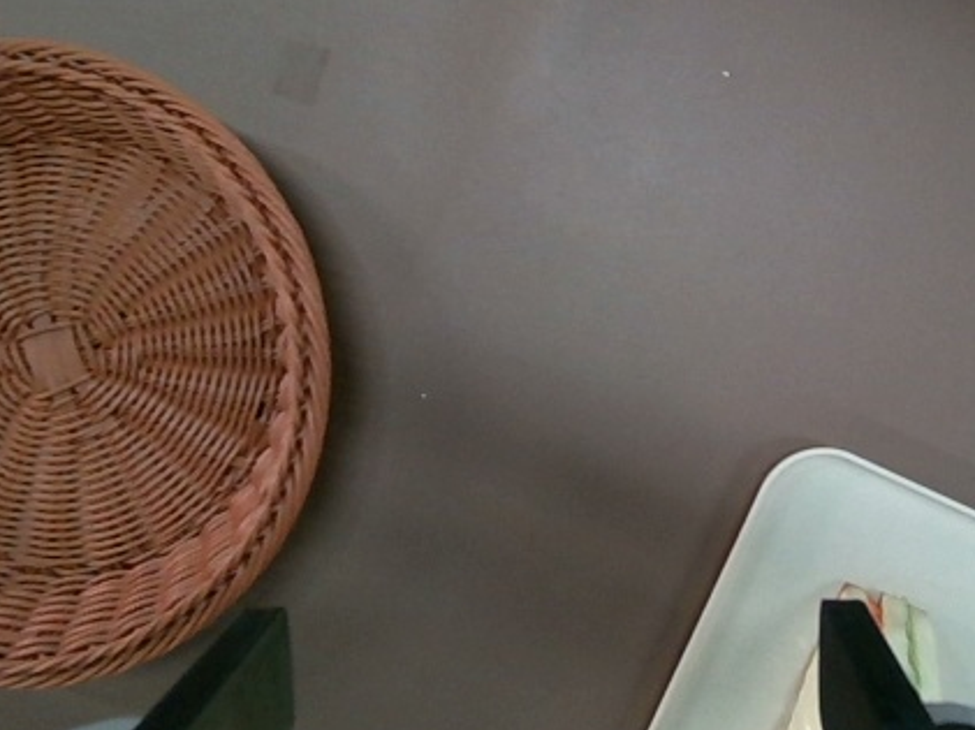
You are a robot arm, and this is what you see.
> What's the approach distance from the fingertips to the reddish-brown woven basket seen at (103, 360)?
28.0 cm from the fingertips.
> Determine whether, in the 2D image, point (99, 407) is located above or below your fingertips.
Point (99, 407) appears above the fingertips in the 2D image.
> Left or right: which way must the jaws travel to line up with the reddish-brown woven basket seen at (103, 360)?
Left, judging by the image.
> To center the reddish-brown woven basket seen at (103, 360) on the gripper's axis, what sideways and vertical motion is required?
The gripper should go 24.1 cm left and 3.1 cm down.
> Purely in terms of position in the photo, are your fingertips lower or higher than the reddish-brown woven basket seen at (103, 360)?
The fingertips are lower in the photo.
